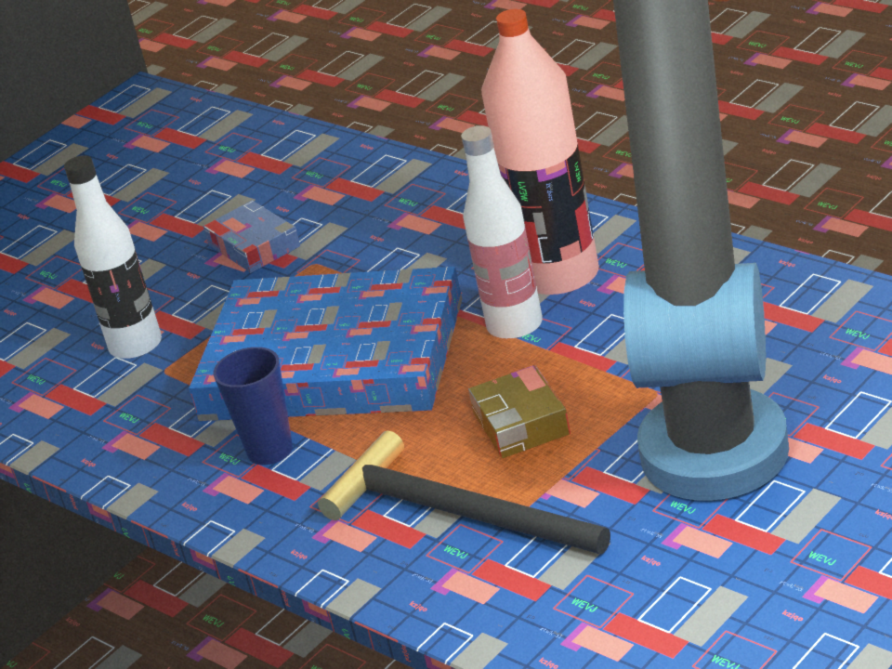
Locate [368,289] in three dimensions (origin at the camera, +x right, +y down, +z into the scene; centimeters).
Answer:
(-8.2, -4.8, 243.9)

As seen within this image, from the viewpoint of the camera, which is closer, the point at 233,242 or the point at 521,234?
the point at 521,234

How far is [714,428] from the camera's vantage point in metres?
2.10

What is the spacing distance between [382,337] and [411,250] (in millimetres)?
235

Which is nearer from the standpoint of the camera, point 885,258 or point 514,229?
point 514,229

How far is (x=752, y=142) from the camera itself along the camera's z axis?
3921 millimetres

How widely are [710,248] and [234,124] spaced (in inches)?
40.18

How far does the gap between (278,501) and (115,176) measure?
2.428 feet

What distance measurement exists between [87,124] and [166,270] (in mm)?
412

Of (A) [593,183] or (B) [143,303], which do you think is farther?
(A) [593,183]

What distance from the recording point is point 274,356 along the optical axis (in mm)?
2258

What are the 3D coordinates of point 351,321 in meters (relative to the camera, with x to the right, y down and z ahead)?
(-0.098, -0.014, 2.395)

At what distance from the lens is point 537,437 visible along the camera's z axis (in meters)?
2.23

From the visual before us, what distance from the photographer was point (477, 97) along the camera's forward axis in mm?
4231

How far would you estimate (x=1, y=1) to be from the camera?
2.86 metres

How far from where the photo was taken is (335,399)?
232.6 centimetres

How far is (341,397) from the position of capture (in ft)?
7.62
